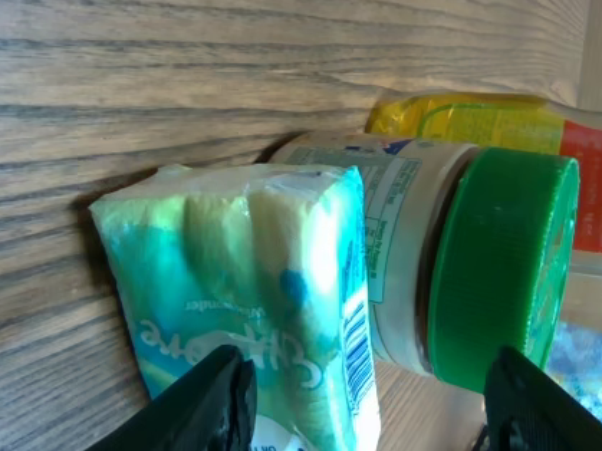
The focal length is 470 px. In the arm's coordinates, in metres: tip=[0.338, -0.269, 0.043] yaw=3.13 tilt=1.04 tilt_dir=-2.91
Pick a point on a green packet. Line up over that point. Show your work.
Green packet: pixel (233, 240)
Going straight down, the gripper lands at: (343, 370)
Error right in the picture ≈ -0.013 m
Error up in the picture ≈ 0.028 m
Picture right, in the arm's axes = (cos(yaw), sin(yaw)) = (cos(3.13), sin(3.13)) = (-1.000, 0.012)
Picture up, in the arm's axes = (-sin(yaw), cos(yaw)) = (-0.012, -1.000)
Move = error right × picture right + error up × picture up = -0.013 × (-1.000, 0.012) + 0.028 × (-0.012, -1.000) = (0.013, -0.028) m
Target = tip + move = (0.338, -0.269) + (0.013, -0.028) = (0.351, -0.297) m
Length of the move = √(0.013² + (-0.028)²) = 0.031 m
Lined up before the move (within 0.02 m)? 0.031 ≥ 0.02, so no
